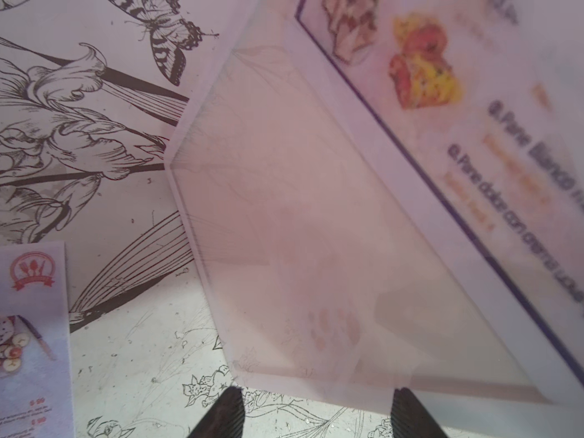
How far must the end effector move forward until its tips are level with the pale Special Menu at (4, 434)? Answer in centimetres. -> 3.1 cm or so.
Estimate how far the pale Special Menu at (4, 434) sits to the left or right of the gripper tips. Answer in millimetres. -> For the pale Special Menu at (4, 434): 175 mm left.
